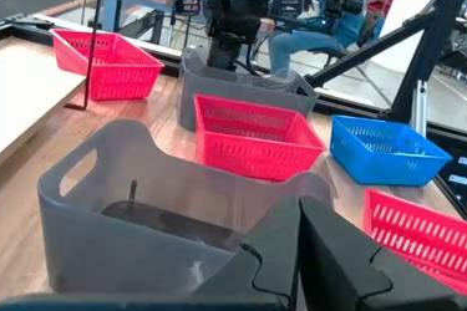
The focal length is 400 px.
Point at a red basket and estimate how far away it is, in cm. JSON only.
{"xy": [258, 142], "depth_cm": 45.7}
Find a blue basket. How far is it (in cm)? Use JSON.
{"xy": [387, 156], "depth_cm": 53.9}
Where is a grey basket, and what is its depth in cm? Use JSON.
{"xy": [111, 255], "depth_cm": 25.2}
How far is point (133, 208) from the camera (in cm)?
37.7
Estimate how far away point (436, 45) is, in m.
0.755
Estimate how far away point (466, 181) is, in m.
0.869
